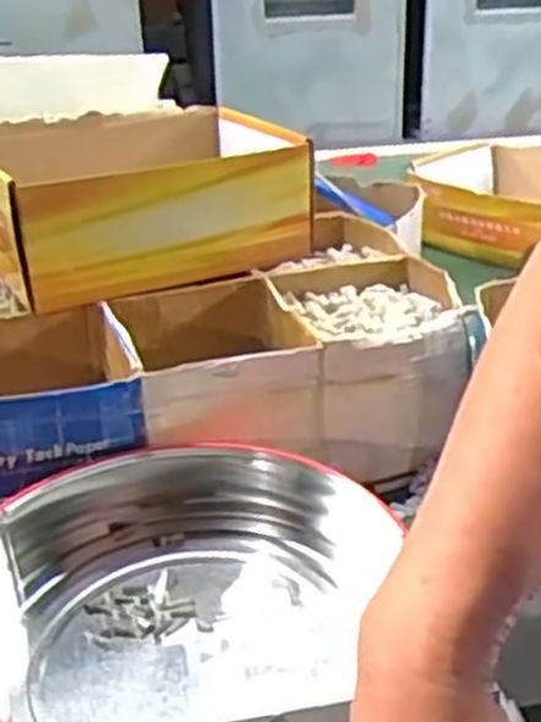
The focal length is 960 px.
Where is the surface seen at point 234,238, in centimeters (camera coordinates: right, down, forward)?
(-2.7, -9.2, 72.7)

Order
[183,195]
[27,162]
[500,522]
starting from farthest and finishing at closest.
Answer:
1. [27,162]
2. [183,195]
3. [500,522]

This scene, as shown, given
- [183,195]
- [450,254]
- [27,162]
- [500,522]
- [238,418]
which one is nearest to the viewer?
[500,522]

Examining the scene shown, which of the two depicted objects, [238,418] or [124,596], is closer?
[124,596]

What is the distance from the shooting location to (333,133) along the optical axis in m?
1.601

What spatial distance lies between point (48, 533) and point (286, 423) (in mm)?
168

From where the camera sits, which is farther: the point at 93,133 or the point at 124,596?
the point at 93,133

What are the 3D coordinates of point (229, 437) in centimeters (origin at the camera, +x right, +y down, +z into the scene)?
(-2.7, 5.0, 62.6)

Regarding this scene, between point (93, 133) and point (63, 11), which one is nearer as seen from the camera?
point (93, 133)

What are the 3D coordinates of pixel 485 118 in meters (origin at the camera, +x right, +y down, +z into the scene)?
(0.364, -0.409, 1.617)

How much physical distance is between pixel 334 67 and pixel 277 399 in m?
1.073

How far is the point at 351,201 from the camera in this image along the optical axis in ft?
3.366

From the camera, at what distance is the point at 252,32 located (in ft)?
5.029

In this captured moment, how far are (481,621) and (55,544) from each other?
1.260 feet

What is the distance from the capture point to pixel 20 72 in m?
1.241

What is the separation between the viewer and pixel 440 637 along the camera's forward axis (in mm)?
274

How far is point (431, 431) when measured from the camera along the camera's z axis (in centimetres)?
67.4

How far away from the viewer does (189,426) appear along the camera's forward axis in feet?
2.007

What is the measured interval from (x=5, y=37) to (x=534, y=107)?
34.12 inches

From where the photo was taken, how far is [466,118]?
1.612 meters

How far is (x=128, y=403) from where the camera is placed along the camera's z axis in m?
0.587

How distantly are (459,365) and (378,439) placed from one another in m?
0.077

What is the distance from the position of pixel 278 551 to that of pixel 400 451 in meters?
0.135
